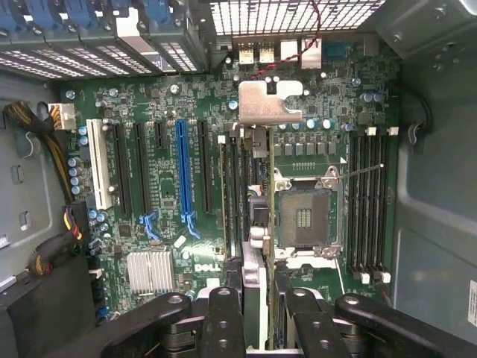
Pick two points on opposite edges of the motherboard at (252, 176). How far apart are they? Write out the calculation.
Actual span ≈ 31.6 cm
Opposite edges: (73, 187), (395, 168)
Apparent span = √((395 − 73)² + (187 − 168)²) = 323 px
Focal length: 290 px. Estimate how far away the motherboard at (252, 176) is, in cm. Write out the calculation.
Distance from the camera = focal length × actual span / apparent span = 290 × 31.6 / 323 = 28.4 cm
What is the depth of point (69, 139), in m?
0.285
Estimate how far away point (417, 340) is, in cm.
8.1
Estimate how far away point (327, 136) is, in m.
0.280
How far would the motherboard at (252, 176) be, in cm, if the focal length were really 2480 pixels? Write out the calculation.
Distance from the camera = focal length × actual span / apparent span = 2480 × 31.6 / 323 = 242.6 cm
